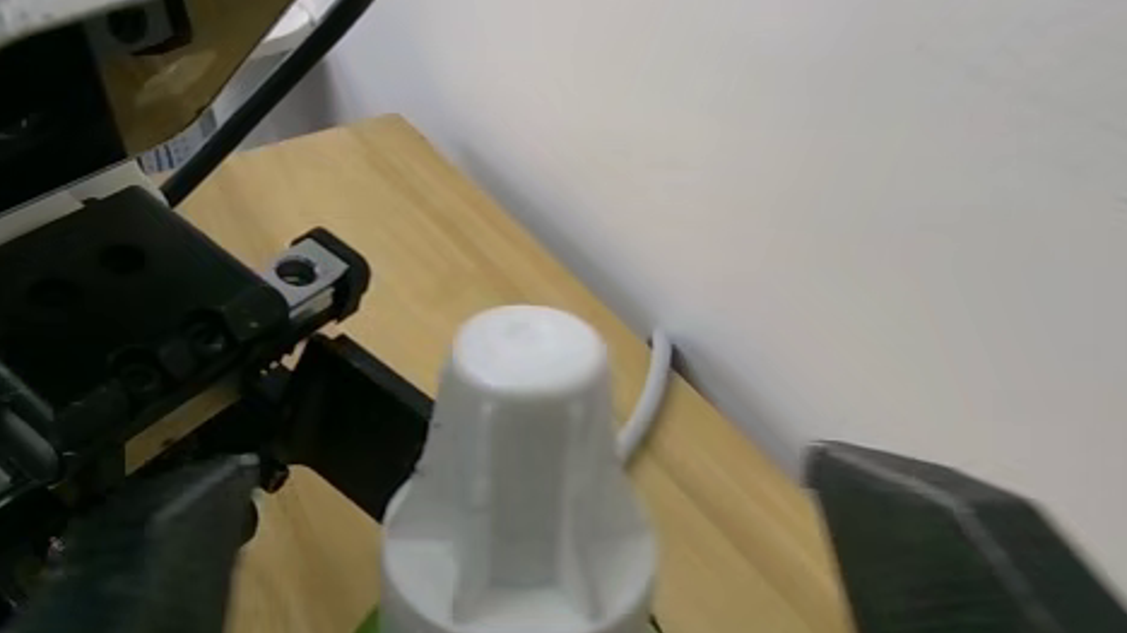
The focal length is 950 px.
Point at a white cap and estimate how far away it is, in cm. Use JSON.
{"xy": [518, 545], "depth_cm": 8.3}
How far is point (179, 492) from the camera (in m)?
0.098
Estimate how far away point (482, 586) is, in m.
0.085
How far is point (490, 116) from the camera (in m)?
0.465
